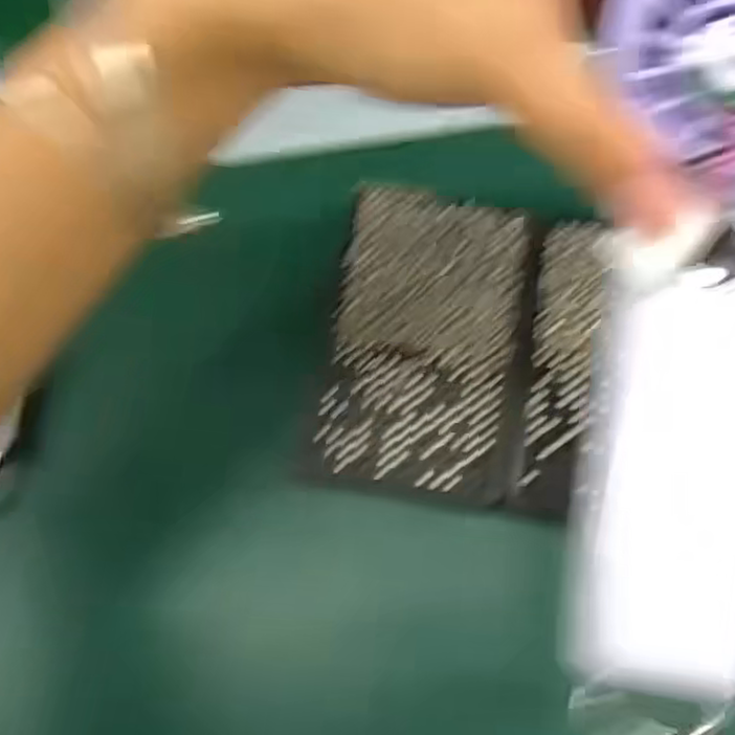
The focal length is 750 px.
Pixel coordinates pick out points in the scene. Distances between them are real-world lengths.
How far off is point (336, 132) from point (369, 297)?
0.421 ft

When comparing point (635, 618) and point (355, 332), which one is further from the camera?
point (355, 332)

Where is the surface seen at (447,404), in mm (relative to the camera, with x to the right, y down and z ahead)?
(36, 16, 329)

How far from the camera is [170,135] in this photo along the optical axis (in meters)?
0.189

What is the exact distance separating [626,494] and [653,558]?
0.016 m

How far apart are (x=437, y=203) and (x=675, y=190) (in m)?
0.188

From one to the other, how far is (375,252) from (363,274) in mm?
12

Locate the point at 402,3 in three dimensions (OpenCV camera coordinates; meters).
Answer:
(0.008, -0.081, 0.165)

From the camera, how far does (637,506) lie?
0.573 ft

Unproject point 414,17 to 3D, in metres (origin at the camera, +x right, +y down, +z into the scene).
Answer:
(0.011, -0.079, 0.166)

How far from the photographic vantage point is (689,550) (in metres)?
0.172

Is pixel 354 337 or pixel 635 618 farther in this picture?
pixel 354 337

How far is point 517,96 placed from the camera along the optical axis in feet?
0.553

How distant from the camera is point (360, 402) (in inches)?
13.20

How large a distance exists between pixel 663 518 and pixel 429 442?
157 mm

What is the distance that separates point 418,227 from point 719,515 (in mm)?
208

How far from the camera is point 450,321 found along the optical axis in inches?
13.23

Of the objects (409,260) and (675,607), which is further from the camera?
(409,260)

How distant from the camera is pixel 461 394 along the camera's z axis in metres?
0.329

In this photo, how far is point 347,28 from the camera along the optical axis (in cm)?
16.9

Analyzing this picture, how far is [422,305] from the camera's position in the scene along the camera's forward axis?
13.31 inches
